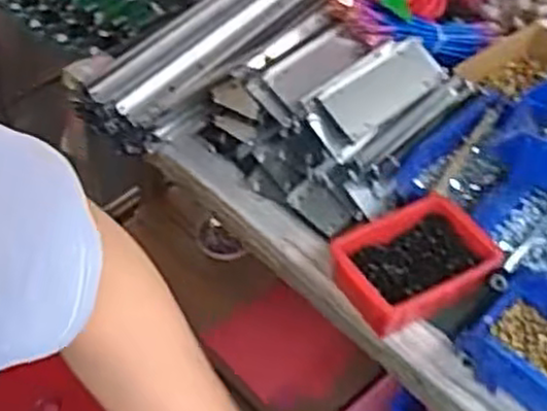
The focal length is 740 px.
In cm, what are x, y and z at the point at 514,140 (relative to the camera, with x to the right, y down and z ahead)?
(23.5, -6.5, 73.7)

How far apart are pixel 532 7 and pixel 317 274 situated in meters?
0.555

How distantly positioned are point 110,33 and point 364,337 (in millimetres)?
607

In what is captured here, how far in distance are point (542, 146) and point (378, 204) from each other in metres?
0.185

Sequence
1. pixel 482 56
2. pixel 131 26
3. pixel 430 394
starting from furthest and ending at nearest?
pixel 131 26
pixel 482 56
pixel 430 394

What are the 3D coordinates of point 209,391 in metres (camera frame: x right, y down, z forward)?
(-0.037, 0.106, 0.431)

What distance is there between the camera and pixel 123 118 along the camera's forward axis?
31.81 inches

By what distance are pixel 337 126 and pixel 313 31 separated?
15.6 cm

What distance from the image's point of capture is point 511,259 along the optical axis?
777 millimetres

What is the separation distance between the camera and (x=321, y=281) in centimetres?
76.5

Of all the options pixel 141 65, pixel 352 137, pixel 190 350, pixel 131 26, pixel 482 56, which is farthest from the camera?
pixel 131 26

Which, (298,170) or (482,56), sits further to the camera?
(482,56)

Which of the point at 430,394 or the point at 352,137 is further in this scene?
the point at 352,137

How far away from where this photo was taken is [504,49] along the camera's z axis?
38.12 inches

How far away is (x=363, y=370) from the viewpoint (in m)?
1.053

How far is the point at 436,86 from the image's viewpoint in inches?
33.69

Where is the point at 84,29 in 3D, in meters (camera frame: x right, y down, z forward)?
(-0.285, -0.266, 1.082)

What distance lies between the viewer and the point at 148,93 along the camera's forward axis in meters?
0.830

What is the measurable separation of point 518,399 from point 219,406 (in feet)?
1.215

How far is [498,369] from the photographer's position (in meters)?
0.708

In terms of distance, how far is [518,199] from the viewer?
785 millimetres

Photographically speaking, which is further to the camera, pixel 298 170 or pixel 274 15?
pixel 274 15

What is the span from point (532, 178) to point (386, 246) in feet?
0.521
